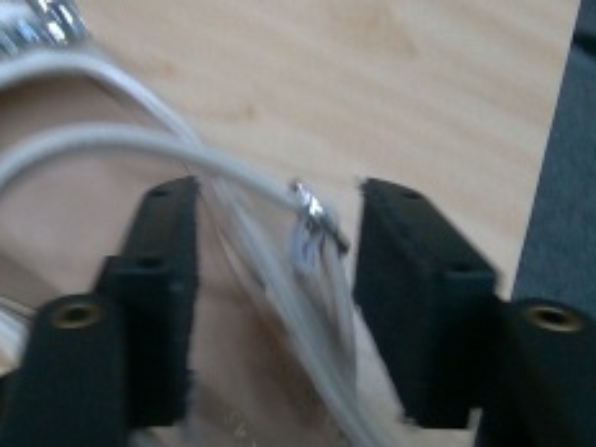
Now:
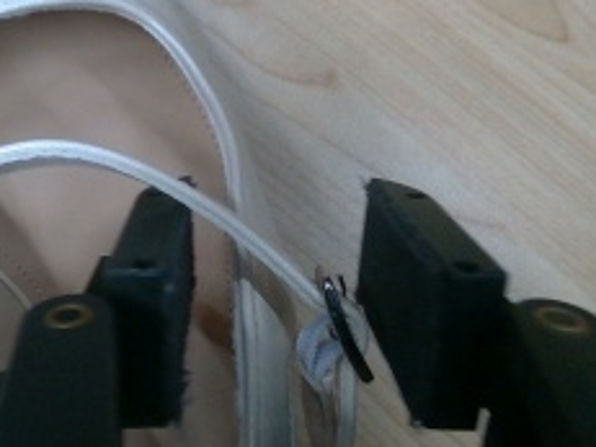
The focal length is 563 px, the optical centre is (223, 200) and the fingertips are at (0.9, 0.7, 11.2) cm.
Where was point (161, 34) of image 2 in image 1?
[124, 84]
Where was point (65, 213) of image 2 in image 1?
[66, 242]
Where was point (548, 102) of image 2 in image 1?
[419, 96]
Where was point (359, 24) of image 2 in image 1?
[262, 68]
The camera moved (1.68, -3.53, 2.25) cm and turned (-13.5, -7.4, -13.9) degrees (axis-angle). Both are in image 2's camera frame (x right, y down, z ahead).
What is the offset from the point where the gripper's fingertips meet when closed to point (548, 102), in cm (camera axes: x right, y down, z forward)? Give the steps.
In image 1: (419, 96)
Lens distortion: small
Without the rotation = (419, 96) rotated by (13.5, 7.4, 13.9) degrees = (561, 8)
Disparity in y = 8 − 102 = -94 px
Pixels from centre = 8 − 200 = -192 px
Depth = (focal length × move down − pixels from centre × move ahead) ÷ disparity = (563 × (-3.53) − (-192) × 2.25) ÷ (-94) = (-1987.39 − (-432)) ÷ (-94) = -1555.39 ÷ (-94) = 16.5 cm
Right of the camera = (x − centre x) × depth ÷ focal length = (548 − 223) × 16.5 ÷ 563 = 9.5 cm
Down from the camera = (y − centre y) × depth ÷ focal length = (102 − 200) × 16.5 ÷ 563 = -2.9 cm
Offset = (right, down, depth) − fingertips = (9.5, -2.9, 16.5) − (0.9, 0.7, 11.2) = (8.6, -3.6, 5.3) cm
Would closing now pinch that exact spot? no
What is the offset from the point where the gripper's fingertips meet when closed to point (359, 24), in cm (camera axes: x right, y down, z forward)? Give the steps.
In image 1: (262, 68)
Lens distortion: small
Without the rotation = (262, 68) rotated by (13.5, 7.4, 13.9) degrees = (394, -62)
Disparity in y = -62 − 24 = -86 px
Pixels from centre = -62 − 200 = -262 px
Depth = (focal length × move down − pixels from centre × move ahead) ÷ disparity = (563 × (-3.53) − (-262) × 2.25) ÷ (-86) = (-1987.39 − (-589.5)) ÷ (-86) = -1397.89 ÷ (-86) = 16.3 cm
Right of the camera = (x − centre x) × depth ÷ focal length = (359 − 223) × 16.3 ÷ 563 = 3.9 cm
Down from the camera = (y − centre y) × depth ÷ focal length = (24 − 200) × 16.3 ÷ 563 = -5.1 cm
Offset = (right, down, depth) − fingertips = (3.9, -5.1, 16.3) − (0.9, 0.7, 11.2) = (3.0, -5.8, 5.1) cm
Would closing now pinch that exact spot? no
